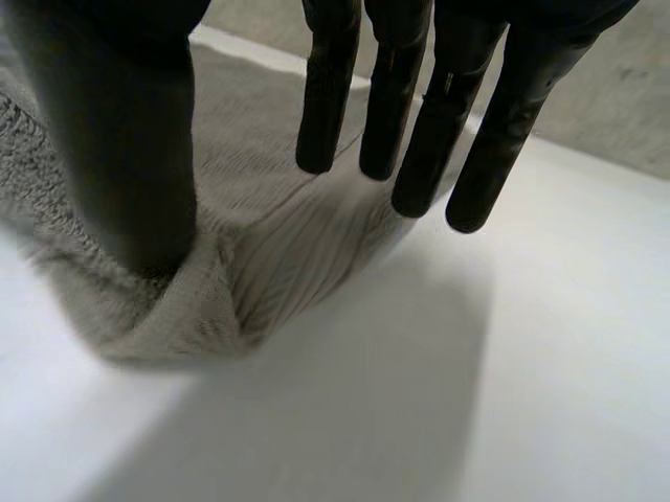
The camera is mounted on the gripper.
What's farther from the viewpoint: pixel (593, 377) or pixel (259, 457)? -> Pixel (593, 377)
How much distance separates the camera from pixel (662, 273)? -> 0.349 metres
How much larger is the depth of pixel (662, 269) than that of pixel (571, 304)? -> 0.064 metres
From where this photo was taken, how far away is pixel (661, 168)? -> 0.544 metres
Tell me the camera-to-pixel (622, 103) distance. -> 0.531 metres
